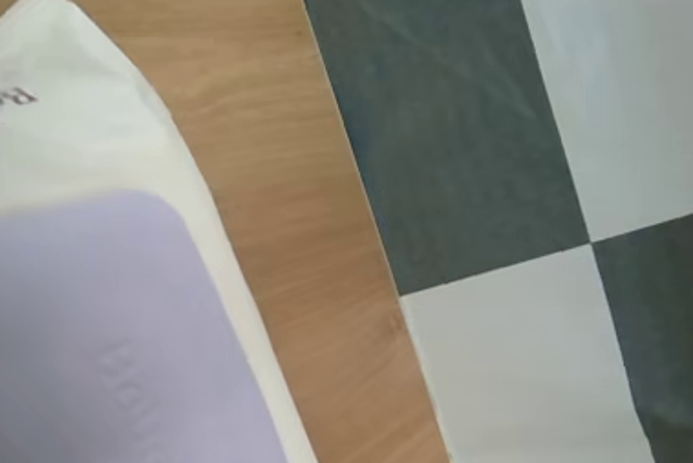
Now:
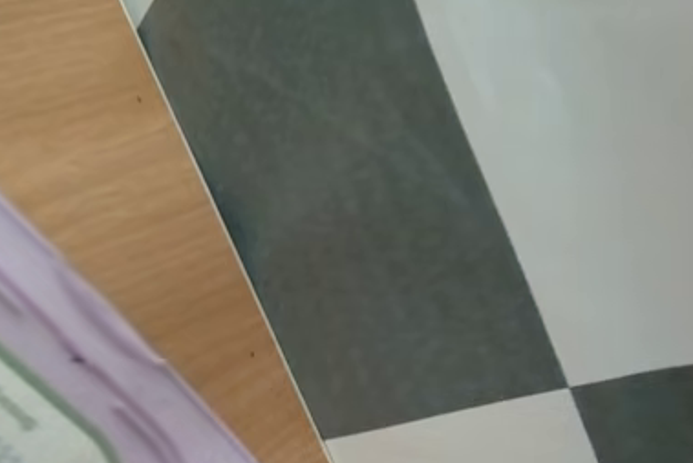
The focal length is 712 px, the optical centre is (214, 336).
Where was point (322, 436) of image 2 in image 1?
[400, 292]
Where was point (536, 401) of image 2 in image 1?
[566, 254]
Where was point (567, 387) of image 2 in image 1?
[589, 242]
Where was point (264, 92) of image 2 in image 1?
[394, 36]
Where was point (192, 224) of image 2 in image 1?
[326, 127]
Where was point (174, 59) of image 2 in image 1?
[326, 8]
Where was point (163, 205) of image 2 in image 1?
[309, 110]
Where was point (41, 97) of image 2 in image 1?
[240, 18]
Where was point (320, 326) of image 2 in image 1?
[411, 209]
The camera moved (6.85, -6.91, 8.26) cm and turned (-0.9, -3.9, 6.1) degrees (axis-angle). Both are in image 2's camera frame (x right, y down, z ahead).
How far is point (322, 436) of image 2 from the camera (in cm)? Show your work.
Same point in image 1: (400, 292)
Lens distortion: small
With the camera's turn undone = (400, 292) rotated by (0.9, 3.9, -6.1) degrees = (446, 257)
Disparity in y = 257 - 436 = -179 px
Pixels from centre = 257 - 336 = -79 px
Depth = (focal length × move down - pixels from centre × move ahead) / disparity = (712 × (-6.91) - (-79) × 8.26) / (-179) = (-4919.92 - (-652.54)) / (-179) = -4267.38 / (-179) = 23.8 cm
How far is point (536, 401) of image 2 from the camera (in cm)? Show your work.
Same point in image 1: (566, 254)
Lens distortion: small
With the camera's turn undone = (566, 254) rotated by (0.9, 3.9, -6.1) degrees = (617, 198)
Disparity in y = 198 - 401 = -203 px
Pixels from centre = 198 - 336 = -138 px
Depth = (focal length × move down - pixels from centre × move ahead) / disparity = (712 × (-6.91) - (-138) × 8.26) / (-203) = (-4919.92 - (-1139.88)) / (-203) = -3780.04 / (-203) = 18.6 cm
